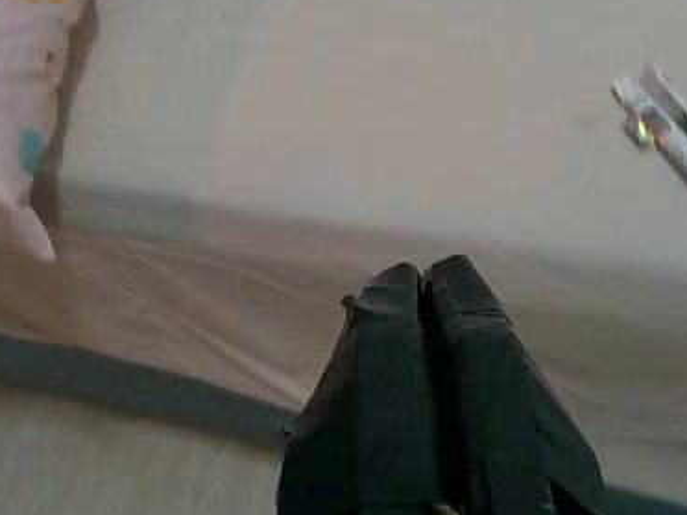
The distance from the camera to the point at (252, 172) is 47 centimeters.
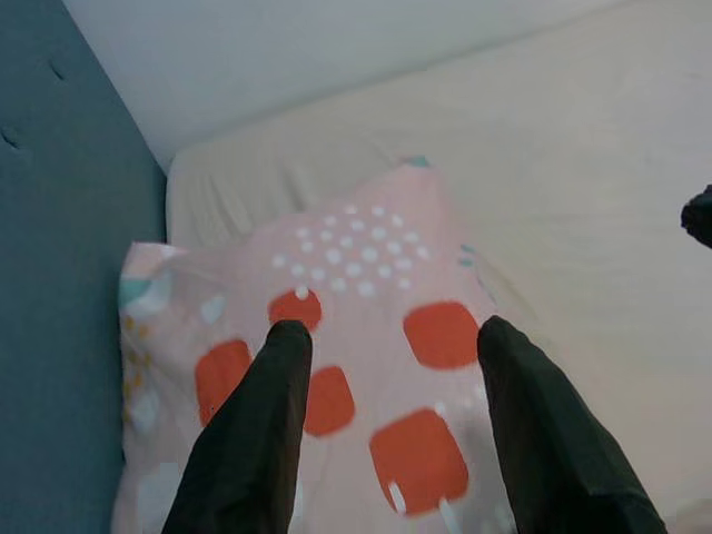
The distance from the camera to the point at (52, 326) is 34 centimeters.
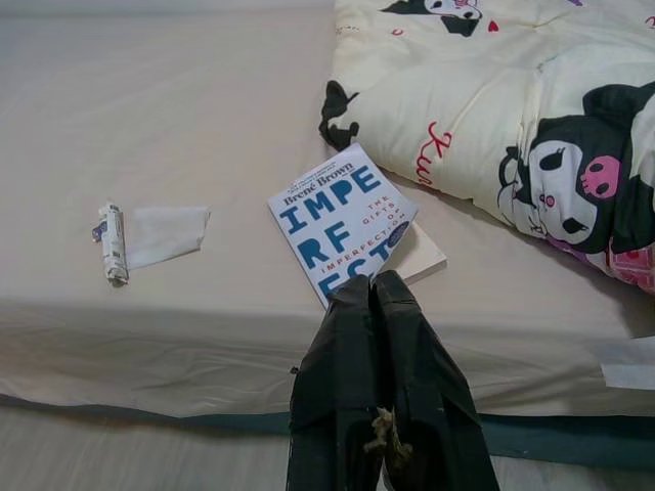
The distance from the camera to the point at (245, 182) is 57 centimeters.
